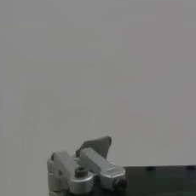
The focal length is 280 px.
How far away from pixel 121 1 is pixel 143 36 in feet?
0.310

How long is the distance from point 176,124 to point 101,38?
0.255 m

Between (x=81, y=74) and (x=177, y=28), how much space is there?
9.55 inches

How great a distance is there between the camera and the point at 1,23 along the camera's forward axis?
2.102 feet

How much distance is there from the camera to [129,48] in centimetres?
62.6

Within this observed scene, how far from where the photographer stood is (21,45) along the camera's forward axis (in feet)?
2.091

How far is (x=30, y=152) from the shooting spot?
633mm

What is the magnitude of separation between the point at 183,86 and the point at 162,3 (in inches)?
7.82

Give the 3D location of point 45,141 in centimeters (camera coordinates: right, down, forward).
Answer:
(-10.5, 9.1, 63.2)

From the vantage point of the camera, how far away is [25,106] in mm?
635

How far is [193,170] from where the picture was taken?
0.165 m

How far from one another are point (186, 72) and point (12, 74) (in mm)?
376

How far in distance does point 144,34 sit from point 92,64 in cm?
13.5

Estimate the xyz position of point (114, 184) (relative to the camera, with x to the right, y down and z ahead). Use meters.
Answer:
(0.009, 0.046, 0.152)

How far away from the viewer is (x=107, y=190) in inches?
6.07

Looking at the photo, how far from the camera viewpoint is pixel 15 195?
63.4 cm

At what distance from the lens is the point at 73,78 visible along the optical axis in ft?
2.069

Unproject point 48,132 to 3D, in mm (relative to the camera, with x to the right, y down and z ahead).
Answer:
(-100, 72, 631)
